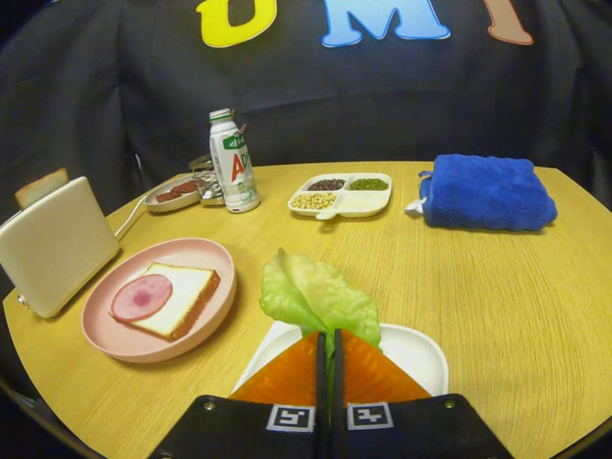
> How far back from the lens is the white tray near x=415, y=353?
16.1 centimetres
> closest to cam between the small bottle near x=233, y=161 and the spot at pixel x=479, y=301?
the spot at pixel x=479, y=301
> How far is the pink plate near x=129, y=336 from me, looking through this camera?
21.5 centimetres
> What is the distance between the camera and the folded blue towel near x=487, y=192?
28.6 centimetres
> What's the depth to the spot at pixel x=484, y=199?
28.5 centimetres
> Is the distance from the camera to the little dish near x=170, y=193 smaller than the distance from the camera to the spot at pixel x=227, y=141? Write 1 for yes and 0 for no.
0
